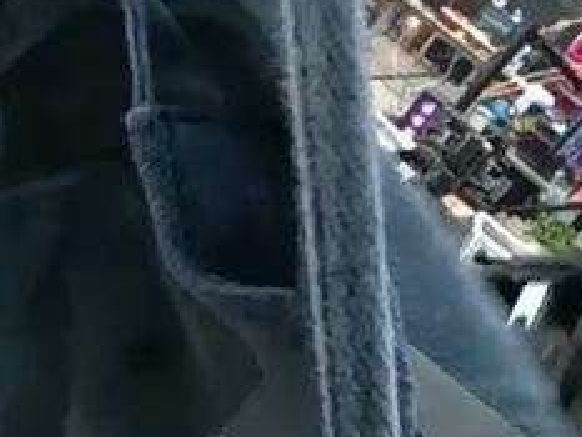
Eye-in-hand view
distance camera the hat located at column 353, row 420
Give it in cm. Approx. 7.1 centimetres.
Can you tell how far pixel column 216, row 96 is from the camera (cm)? Approx. 12.3 centimetres.
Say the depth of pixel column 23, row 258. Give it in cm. Approx. 14.2 centimetres.
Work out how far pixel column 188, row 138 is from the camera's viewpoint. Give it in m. Approx. 0.121 metres.
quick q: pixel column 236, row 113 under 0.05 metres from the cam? No.
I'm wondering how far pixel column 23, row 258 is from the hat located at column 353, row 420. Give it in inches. Approx. 3.5 inches.
